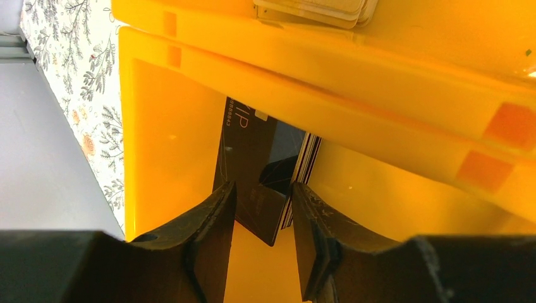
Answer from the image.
<question>Quick check: fingertips to the black card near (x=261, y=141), along the approach axis, how far? Measure in millimeters.</question>
<answer>12 millimeters</answer>
<question>Tell me if the tool tip is pointed at the black card with no more than 50 millimeters of miss. Return a boolean.</question>
<answer>true</answer>
